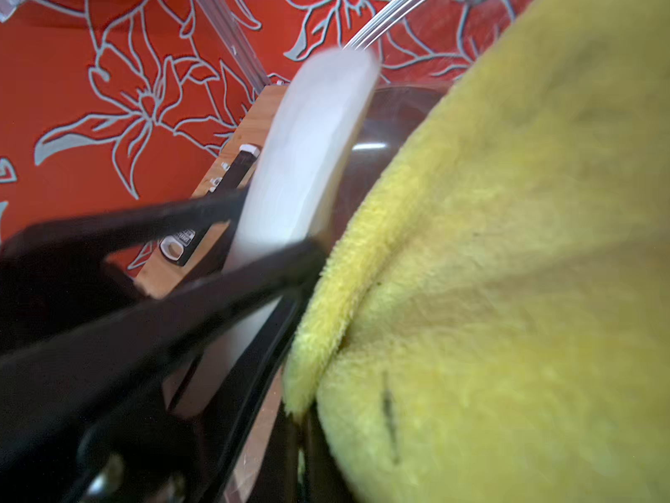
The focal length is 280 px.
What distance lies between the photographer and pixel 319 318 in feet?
0.27

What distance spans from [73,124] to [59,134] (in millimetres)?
27

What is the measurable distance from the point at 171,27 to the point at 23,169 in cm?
36.9

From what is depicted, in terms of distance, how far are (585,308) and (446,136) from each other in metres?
0.04

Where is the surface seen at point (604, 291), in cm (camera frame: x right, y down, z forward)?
(5.2, 0.7, 6.2)

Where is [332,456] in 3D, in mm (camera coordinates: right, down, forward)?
(-1, 45, 68)

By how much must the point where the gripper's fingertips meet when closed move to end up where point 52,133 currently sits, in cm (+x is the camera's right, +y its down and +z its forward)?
(-47.7, -23.9, 33.0)

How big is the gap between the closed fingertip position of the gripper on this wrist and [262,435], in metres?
0.29

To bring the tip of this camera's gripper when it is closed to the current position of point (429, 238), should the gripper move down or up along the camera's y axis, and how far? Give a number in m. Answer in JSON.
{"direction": "up", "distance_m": 0.052}

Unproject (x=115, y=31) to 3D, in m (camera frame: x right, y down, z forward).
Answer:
(-0.396, -0.371, 0.454)

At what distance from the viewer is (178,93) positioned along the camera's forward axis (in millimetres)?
569

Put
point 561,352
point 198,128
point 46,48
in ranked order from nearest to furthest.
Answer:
point 561,352 → point 46,48 → point 198,128

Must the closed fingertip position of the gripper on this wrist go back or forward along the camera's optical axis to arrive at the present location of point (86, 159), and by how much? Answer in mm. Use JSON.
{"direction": "forward", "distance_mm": 377}

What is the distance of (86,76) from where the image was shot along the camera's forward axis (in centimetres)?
44.0

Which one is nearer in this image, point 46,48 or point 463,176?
point 463,176

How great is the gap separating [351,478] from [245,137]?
66.2 cm

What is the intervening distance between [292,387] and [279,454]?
0.02 m

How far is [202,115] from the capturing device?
62.3cm

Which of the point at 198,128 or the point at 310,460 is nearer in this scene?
the point at 310,460

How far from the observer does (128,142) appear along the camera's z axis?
521mm

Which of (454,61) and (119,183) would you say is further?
(119,183)

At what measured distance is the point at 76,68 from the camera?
427mm

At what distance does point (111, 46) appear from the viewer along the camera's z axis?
0.46 metres

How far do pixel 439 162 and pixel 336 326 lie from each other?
0.05m

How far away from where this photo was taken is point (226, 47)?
621 mm

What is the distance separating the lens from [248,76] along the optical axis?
678 millimetres

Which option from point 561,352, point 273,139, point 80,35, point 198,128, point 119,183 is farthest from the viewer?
point 198,128
